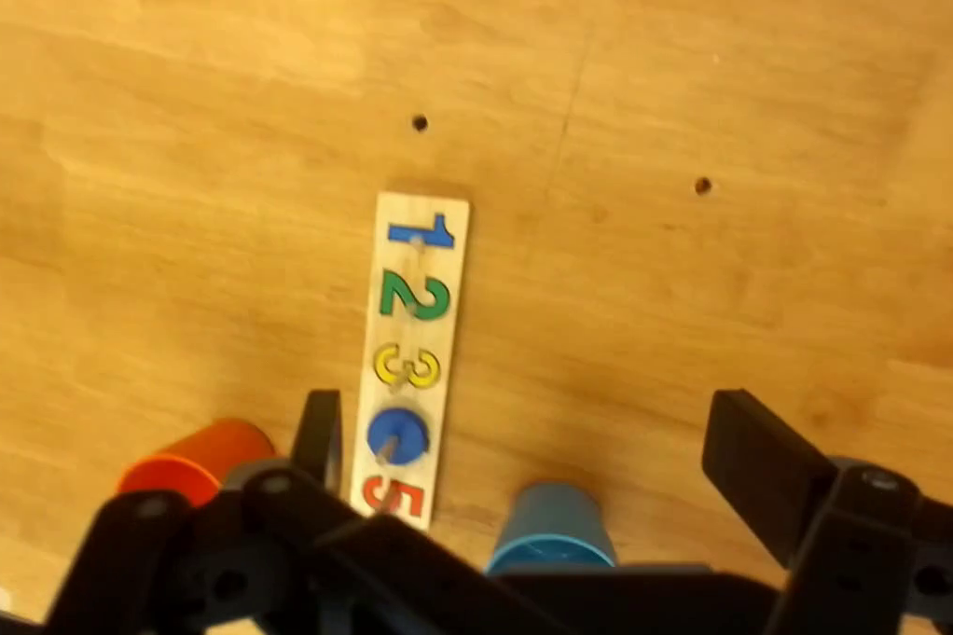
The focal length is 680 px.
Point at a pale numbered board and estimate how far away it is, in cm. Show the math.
Position in the image: (419, 253)
Edge pixels: (364, 356), (451, 365)
Span in the image = sqrt((451 - 364)**2 + (365 - 356)**2) = 87 px
True span ~ 5.4 cm
Distance from the camera = focal length * true span / span in the image = 680 * 5.4 / 87 = 42.2 cm
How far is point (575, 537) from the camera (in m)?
0.346
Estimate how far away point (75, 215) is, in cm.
45.0
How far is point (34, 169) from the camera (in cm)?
44.7
